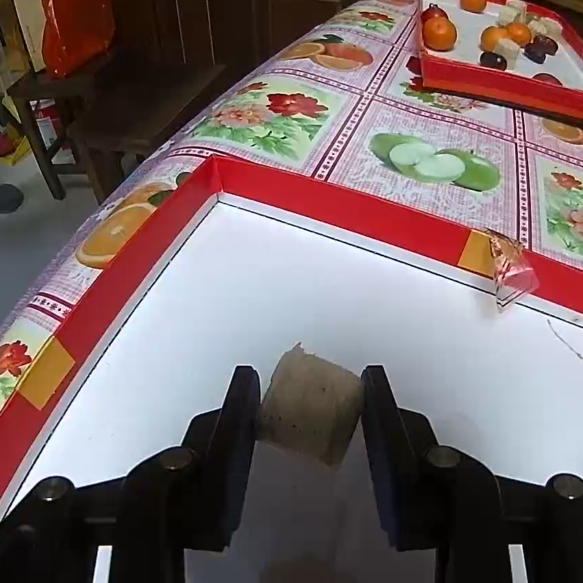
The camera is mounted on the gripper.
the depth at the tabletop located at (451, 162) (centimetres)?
That's 25.8 centimetres.

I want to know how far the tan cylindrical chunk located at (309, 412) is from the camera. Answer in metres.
About 0.102 metres from the camera.

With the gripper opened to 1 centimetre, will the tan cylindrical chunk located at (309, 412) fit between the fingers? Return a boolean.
false

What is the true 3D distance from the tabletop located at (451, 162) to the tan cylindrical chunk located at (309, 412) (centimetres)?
I get 20.9 centimetres.

